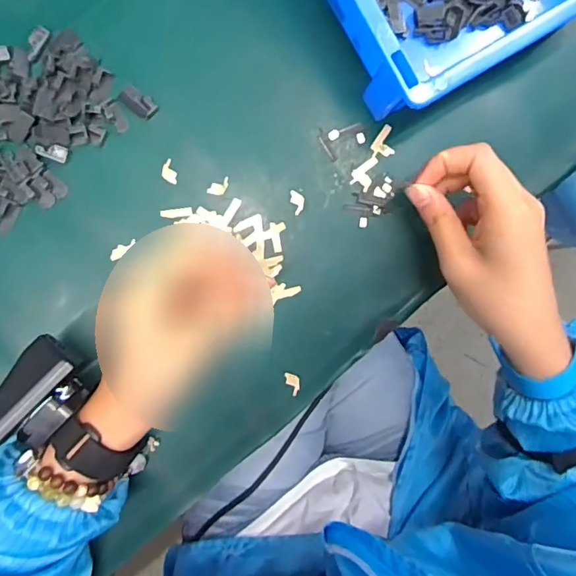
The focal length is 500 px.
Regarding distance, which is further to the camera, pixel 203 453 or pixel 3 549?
pixel 203 453

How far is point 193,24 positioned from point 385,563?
15.38 inches

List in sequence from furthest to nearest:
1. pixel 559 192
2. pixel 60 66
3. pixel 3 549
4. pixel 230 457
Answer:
pixel 559 192
pixel 230 457
pixel 60 66
pixel 3 549

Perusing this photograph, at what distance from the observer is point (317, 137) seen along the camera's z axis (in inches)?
14.52

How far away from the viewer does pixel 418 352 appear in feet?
2.00

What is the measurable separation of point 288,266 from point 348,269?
45 millimetres

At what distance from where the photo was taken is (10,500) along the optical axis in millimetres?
290

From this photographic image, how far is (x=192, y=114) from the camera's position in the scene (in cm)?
35.1

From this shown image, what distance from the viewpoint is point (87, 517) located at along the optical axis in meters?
0.31

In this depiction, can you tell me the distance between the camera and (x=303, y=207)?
1.213 feet

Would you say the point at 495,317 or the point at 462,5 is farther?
the point at 462,5

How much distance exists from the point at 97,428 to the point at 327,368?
16.4cm

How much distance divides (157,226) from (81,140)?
76 mm

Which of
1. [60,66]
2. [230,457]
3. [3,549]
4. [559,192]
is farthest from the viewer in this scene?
[559,192]

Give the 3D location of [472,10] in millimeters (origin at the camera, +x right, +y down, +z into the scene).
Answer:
(132, -198, 359)

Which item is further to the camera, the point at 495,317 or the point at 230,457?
the point at 230,457

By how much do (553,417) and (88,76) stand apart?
0.38 m

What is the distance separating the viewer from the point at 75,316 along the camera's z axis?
1.168 ft

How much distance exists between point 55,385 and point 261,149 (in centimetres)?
20.7

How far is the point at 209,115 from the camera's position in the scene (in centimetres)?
35.3

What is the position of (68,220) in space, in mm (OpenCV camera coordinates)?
(-152, -47, 348)

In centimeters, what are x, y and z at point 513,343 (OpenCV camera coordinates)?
(14.1, 3.4, 31.4)

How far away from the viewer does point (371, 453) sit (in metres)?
0.51
